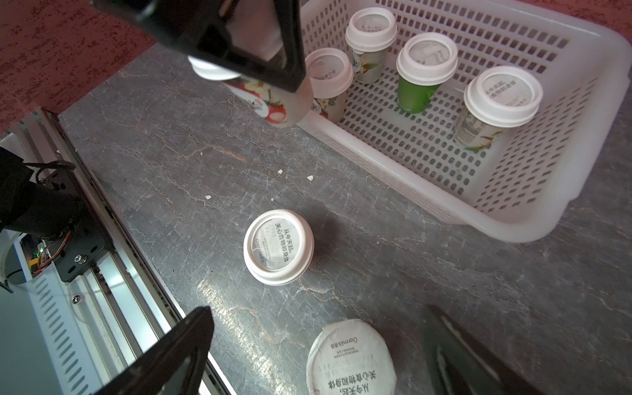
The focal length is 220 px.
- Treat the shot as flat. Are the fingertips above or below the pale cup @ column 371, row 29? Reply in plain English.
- In the shot, the fingertips are below the pale cup @ column 371, row 29.
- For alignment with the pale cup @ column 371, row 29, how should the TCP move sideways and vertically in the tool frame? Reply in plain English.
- The planar move that aligns the end effector with the pale cup @ column 371, row 29 is 83 millimetres right and 142 millimetres up.
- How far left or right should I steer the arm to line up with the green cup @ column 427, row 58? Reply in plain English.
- Lining my fingers up with the green cup @ column 427, row 58 takes a sideways move of 146 millimetres right.
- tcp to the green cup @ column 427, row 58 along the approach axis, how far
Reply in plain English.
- Projected onto the approach axis, the distance from the fingertips to the green cup @ column 427, row 58 comes to 268 millimetres.
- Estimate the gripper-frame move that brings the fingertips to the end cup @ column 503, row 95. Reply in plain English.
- In the gripper's frame, the offset from the fingertips to the end cup @ column 503, row 95 is 216 millimetres right, 68 millimetres up and 212 millimetres forward.
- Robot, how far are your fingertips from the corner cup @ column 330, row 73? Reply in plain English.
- From the fingertips, the distance to the corner cup @ column 330, row 73 comes to 295 millimetres.
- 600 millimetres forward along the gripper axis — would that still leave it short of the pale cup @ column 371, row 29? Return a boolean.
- false
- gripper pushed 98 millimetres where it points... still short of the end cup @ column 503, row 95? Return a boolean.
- true
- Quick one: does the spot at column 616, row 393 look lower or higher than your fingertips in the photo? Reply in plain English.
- The spot at column 616, row 393 is lower in the photo.
